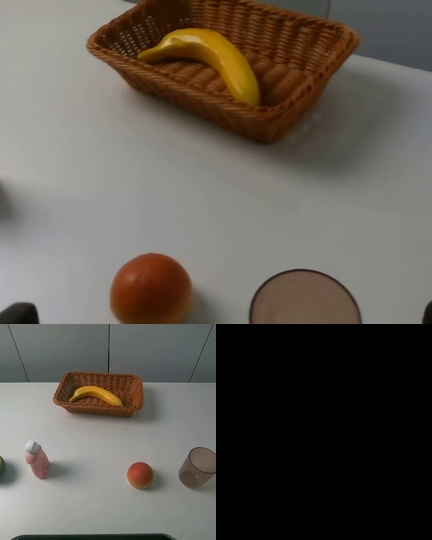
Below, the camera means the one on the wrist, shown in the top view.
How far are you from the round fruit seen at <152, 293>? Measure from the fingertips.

25.7 cm

